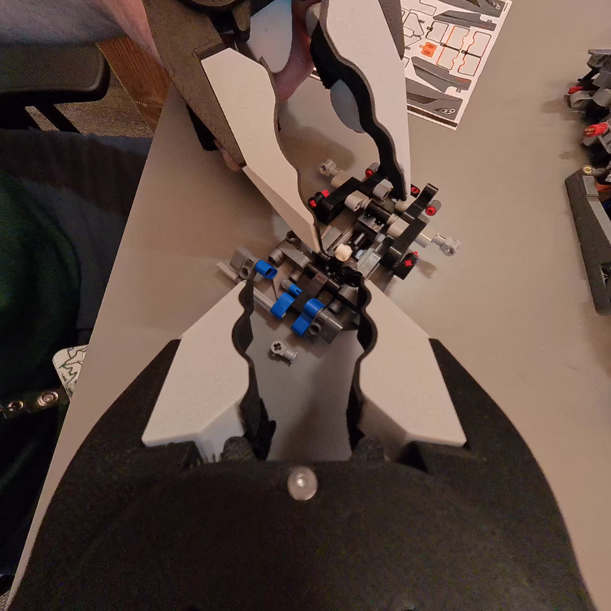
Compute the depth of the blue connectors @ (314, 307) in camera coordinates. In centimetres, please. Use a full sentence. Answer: The camera is separated from the blue connectors @ (314, 307) by 14.2 cm.
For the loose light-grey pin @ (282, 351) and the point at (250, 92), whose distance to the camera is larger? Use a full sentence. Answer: Of the two, the loose light-grey pin @ (282, 351) and the point at (250, 92), the farther is the loose light-grey pin @ (282, 351).
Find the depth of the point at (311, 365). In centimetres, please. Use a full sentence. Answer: The point at (311, 365) is at a depth of 15.7 cm.
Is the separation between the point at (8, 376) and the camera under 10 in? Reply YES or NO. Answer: YES.
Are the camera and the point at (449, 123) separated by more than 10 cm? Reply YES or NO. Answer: YES.
